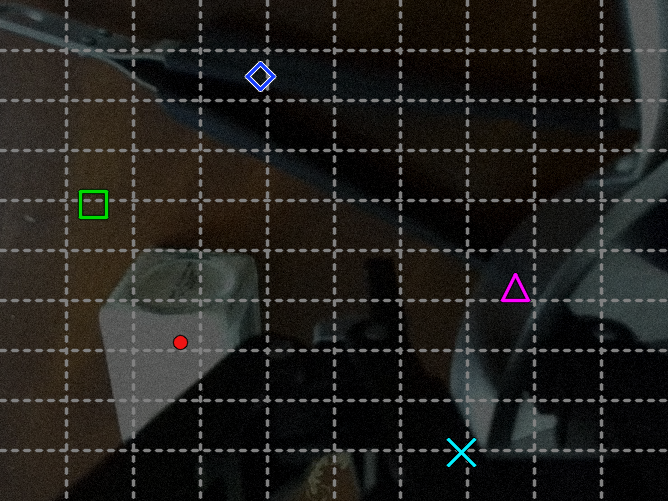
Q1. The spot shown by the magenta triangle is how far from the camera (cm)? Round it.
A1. 15 cm

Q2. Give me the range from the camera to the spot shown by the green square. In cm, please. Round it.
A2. 22 cm

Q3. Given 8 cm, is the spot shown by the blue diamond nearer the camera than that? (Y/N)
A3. N

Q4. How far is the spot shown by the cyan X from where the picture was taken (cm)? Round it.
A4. 9 cm

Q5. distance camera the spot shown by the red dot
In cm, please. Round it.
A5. 20 cm

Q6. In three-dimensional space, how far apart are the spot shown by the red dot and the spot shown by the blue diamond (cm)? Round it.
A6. 8 cm

